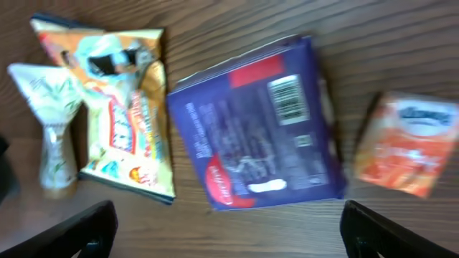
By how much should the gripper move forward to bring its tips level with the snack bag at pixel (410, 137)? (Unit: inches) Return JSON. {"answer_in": 3.0}
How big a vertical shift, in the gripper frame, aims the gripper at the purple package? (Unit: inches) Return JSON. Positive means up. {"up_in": 0.6}
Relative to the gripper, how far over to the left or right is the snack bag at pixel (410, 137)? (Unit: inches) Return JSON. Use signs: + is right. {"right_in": 5.1}
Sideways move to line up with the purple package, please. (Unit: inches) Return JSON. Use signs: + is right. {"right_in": 0.7}
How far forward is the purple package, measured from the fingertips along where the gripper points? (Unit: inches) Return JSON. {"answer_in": 3.4}
